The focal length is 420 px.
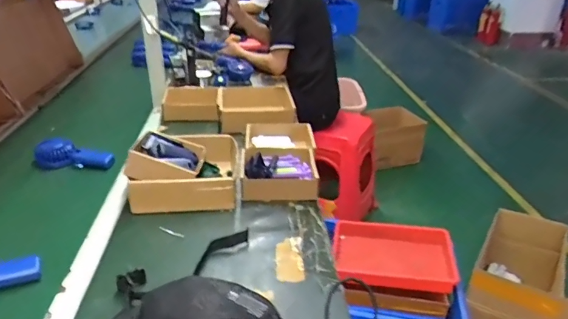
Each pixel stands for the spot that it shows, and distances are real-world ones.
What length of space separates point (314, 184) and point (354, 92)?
1518 mm

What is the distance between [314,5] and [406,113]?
101.8cm

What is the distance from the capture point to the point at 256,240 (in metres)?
0.738

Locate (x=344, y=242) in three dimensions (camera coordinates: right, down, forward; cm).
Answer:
(20.5, 28.3, 142.4)

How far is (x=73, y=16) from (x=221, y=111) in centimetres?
190.1

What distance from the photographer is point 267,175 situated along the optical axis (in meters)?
0.867

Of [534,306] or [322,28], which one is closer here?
[534,306]

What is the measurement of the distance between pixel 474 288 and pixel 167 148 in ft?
2.896

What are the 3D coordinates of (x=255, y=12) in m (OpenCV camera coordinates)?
(-0.168, -0.857, 2.442)

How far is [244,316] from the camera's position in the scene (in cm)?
50.0

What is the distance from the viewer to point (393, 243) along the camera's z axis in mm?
1408

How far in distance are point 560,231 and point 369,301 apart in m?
0.709

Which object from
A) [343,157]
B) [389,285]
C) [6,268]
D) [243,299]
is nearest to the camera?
[243,299]

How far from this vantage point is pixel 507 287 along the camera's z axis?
1.094m

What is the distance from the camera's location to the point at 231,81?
156.3 centimetres

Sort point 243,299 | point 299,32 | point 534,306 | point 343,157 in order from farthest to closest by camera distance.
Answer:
point 343,157 → point 299,32 → point 534,306 → point 243,299

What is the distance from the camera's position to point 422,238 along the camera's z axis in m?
1.415

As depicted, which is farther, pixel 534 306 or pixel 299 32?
pixel 299 32

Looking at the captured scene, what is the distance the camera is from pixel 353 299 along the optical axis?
4.112 feet

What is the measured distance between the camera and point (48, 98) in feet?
4.520

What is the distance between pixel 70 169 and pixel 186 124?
1.088 feet

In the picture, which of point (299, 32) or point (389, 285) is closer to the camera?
point (389, 285)

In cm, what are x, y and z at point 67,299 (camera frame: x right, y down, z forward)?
(-32.0, 20.7, 61.9)
